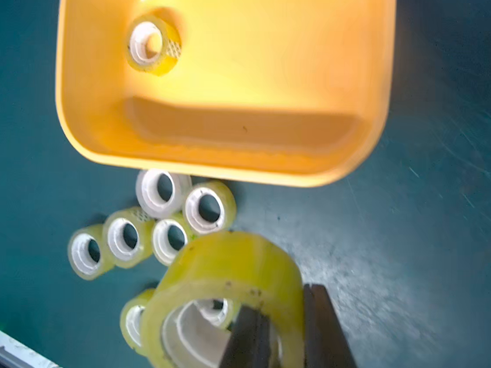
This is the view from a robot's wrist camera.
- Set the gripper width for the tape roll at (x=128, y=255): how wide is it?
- Approximately 1.9 in.
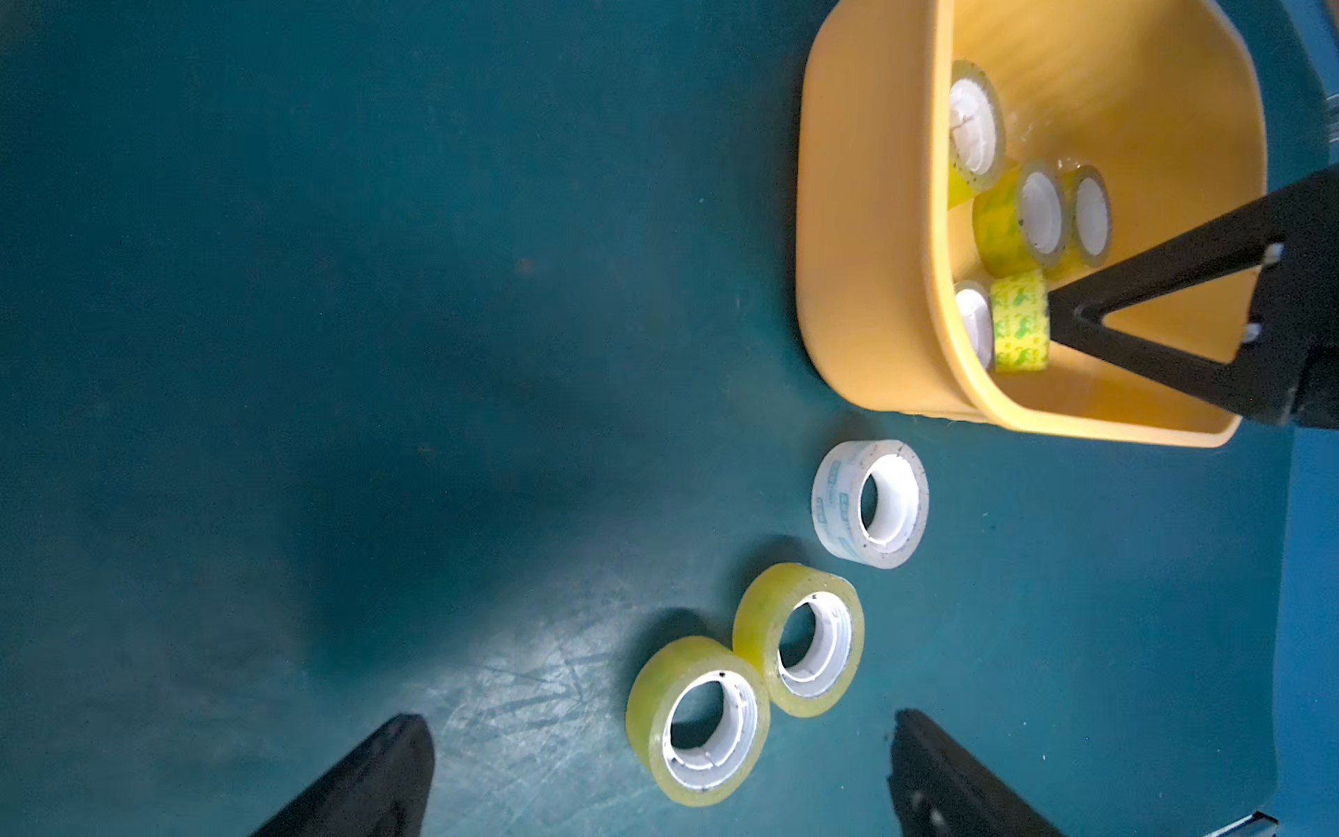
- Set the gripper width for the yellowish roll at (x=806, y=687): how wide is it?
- Approximately 1.9 in.
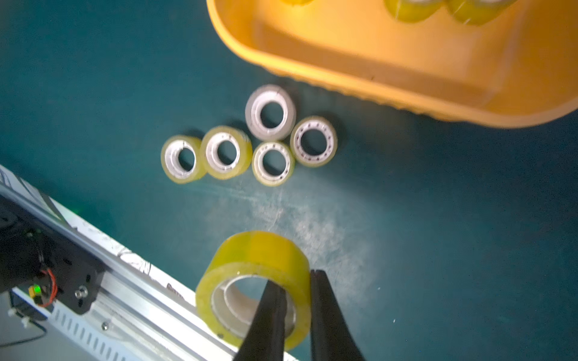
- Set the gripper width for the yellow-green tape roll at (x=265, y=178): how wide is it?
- Approximately 1.6 in.
